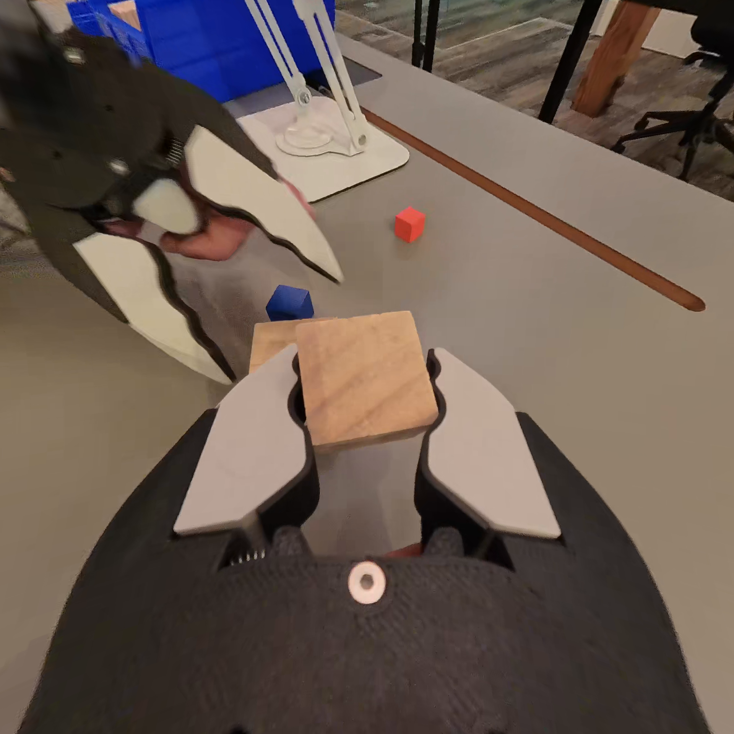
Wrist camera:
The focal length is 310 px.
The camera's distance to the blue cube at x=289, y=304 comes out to 226 mm.
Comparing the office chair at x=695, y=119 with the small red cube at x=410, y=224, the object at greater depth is the office chair.
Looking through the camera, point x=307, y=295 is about 233 mm away.
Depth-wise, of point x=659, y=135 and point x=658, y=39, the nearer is point x=659, y=135.
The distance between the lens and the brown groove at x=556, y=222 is 307 mm.
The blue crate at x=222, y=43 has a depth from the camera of 410 mm.
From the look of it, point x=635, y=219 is 306 mm from the camera.
